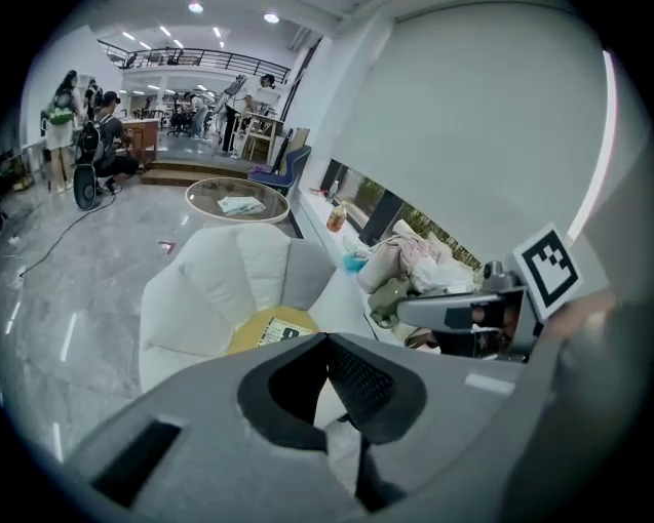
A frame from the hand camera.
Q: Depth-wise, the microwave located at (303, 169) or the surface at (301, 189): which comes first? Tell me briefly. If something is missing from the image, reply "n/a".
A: n/a
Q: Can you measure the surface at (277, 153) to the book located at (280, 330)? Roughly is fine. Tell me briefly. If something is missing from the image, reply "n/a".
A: It's about 2499 mm.
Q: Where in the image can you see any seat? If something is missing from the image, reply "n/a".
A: (229, 275)
